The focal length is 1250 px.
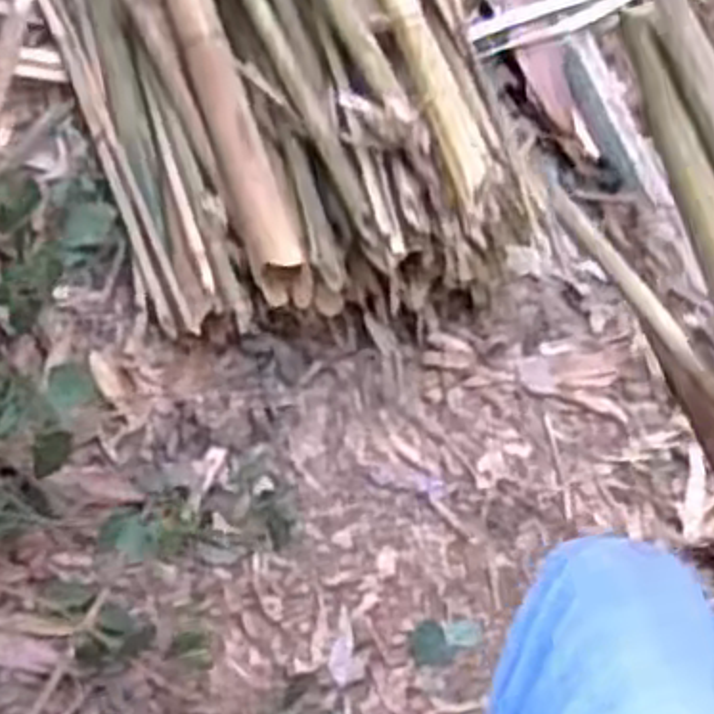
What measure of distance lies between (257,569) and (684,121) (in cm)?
73.7

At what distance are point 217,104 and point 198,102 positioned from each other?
24mm

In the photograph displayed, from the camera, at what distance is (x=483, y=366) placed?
1479mm

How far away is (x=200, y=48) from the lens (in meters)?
1.397

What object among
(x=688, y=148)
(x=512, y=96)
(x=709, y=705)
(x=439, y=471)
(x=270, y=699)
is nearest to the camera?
(x=709, y=705)

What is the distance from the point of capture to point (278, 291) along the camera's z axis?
1358 millimetres

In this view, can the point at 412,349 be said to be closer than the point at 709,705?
No

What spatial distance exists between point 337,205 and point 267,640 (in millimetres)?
469

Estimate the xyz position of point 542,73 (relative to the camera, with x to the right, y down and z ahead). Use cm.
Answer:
(24.4, -37.3, 163.6)

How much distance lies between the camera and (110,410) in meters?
1.309

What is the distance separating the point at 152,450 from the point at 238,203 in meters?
0.289

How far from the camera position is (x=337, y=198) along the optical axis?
1353 millimetres

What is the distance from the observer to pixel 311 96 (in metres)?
1.341

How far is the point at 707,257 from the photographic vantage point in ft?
2.354

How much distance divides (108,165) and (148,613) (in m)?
0.507

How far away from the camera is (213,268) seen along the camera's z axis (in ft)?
4.458

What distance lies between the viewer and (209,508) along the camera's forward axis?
131.8 centimetres

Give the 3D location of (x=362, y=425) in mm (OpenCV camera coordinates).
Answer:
(6, 78, 1425)

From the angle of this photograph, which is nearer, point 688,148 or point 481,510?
point 688,148

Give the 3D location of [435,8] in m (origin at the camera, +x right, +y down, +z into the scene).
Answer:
(0.091, -0.406, 1.440)

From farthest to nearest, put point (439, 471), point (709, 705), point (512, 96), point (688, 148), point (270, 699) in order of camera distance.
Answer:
point (512, 96)
point (439, 471)
point (270, 699)
point (688, 148)
point (709, 705)

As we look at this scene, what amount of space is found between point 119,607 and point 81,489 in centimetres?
12.5

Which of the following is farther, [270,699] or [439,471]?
[439,471]
